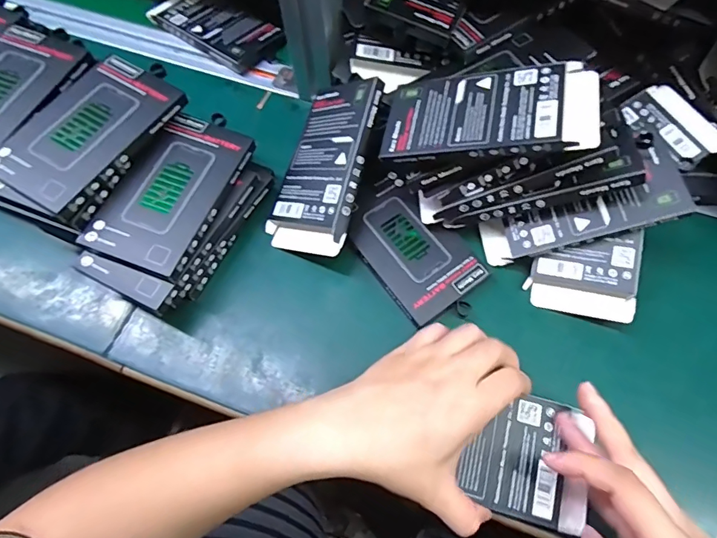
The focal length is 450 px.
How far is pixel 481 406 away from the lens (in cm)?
28.5

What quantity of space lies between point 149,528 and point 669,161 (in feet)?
1.42

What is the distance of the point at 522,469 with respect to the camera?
12.12 inches

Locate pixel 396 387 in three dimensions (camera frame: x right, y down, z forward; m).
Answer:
(0.025, 0.075, 0.292)

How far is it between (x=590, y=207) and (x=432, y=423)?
210 mm

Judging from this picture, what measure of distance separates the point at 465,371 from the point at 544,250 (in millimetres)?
130

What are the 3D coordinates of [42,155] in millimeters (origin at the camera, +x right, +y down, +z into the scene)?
(-233, -85, 342)

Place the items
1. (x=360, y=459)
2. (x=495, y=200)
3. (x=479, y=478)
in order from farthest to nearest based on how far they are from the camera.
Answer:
(x=495, y=200) > (x=479, y=478) > (x=360, y=459)

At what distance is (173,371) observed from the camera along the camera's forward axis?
0.36 m

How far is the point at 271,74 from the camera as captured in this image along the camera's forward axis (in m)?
0.49

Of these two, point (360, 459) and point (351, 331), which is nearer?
point (360, 459)

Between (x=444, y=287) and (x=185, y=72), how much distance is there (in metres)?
0.34

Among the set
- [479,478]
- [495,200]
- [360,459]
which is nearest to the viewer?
[360,459]

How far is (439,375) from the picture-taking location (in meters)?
0.29

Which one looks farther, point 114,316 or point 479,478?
point 114,316

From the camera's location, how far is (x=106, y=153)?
0.34 m

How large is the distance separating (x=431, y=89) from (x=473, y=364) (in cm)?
21.5

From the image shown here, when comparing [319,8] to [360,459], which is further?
[319,8]

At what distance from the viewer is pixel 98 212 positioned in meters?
0.35

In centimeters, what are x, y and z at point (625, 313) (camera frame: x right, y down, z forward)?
(20.8, 3.4, 34.1)

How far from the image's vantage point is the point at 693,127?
13.85 inches

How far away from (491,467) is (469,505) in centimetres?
3.4

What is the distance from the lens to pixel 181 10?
1.642 ft
